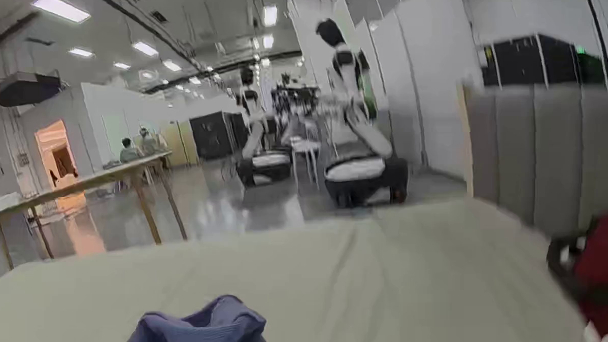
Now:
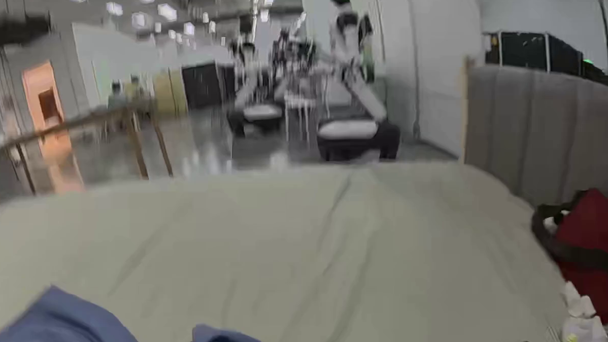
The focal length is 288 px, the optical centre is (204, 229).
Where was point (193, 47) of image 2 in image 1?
[200, 98]
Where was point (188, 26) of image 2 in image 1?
[193, 78]
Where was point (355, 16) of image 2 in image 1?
[350, 54]
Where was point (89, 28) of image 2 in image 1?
[97, 87]
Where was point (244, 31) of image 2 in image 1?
[246, 80]
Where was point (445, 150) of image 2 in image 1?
[455, 177]
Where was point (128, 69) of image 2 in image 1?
[137, 124]
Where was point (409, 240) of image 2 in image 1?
[415, 301]
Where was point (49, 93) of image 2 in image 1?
[63, 149]
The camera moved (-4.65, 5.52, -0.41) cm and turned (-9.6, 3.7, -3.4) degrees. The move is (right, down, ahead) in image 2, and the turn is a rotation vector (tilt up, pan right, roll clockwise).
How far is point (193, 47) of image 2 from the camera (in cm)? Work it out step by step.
Same point in image 1: (200, 98)
Lens distortion: too large to triangulate
Depth by eye ≈ 707.9 cm
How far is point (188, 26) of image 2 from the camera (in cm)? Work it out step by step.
Same point in image 1: (193, 78)
Lens distortion: too large to triangulate
Depth by eye ≈ 679.0 cm
